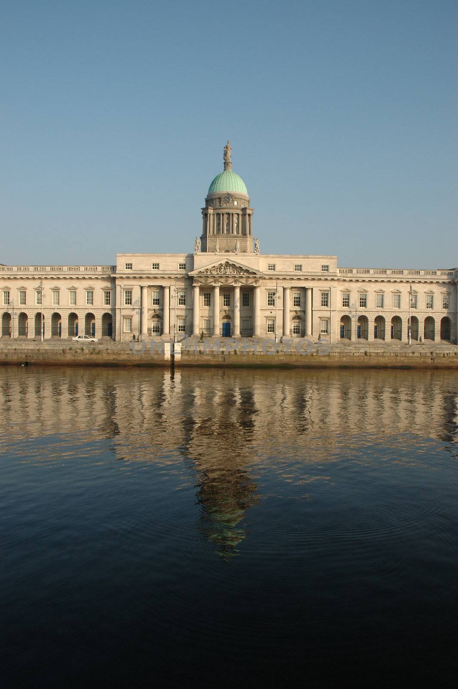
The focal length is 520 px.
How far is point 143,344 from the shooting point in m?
58.0

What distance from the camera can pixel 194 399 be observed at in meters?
28.1

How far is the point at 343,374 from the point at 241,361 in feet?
36.1

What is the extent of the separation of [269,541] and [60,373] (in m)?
39.1

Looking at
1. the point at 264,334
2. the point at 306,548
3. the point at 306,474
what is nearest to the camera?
the point at 306,548

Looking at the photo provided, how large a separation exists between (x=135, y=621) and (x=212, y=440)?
10.6m

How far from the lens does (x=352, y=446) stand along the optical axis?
16641mm

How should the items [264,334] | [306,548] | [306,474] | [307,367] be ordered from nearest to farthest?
[306,548] < [306,474] < [307,367] < [264,334]

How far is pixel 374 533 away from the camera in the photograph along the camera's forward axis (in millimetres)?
9383

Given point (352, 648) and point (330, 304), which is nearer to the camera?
point (352, 648)

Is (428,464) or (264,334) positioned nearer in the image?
(428,464)

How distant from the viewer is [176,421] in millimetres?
20844

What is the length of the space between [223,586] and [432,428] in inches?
587

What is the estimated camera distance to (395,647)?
6.16 m

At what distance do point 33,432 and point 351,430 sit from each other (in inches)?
450

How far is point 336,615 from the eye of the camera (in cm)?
677

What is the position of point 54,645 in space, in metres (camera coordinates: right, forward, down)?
(-2.06, 6.18, 3.56)

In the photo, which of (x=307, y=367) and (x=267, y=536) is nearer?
(x=267, y=536)

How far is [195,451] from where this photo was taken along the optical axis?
1560cm

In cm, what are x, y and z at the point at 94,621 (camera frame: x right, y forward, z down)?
(-171, 663, 351)

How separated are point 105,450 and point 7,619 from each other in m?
9.08

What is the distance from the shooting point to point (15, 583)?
7508mm

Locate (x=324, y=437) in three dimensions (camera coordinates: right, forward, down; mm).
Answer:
(3285, 18016, 3196)
